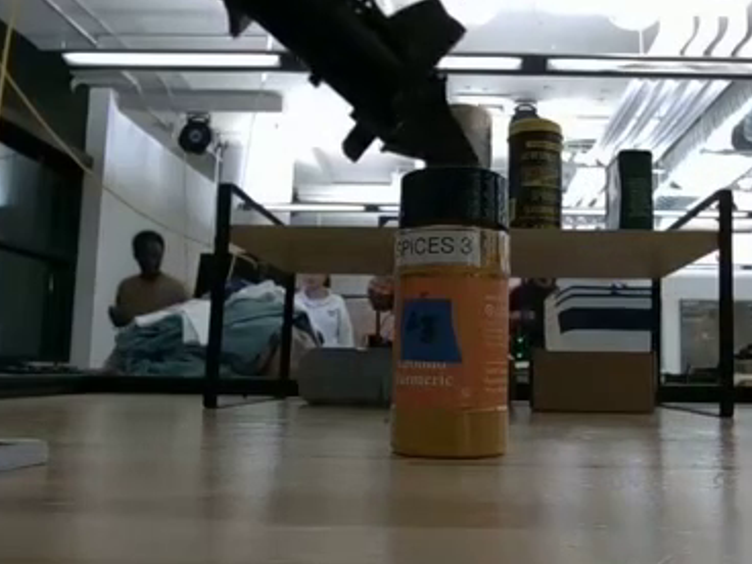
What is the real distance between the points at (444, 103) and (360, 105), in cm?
6.5
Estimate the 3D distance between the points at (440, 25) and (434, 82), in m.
0.062
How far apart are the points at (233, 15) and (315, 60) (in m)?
0.063
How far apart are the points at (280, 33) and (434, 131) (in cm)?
13.4
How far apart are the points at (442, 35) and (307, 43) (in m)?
0.112
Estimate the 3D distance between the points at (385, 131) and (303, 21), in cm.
10.2
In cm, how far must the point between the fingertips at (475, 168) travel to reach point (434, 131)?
4.8
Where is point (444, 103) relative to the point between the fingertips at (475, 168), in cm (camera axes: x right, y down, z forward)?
-2.5, -4.6, -2.8
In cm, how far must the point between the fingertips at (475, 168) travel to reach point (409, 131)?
6.9
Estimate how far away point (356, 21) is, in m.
0.496
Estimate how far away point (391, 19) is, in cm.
50.7
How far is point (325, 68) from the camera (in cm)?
50.0
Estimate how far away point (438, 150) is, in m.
0.525
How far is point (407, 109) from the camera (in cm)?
50.7
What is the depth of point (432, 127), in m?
0.524
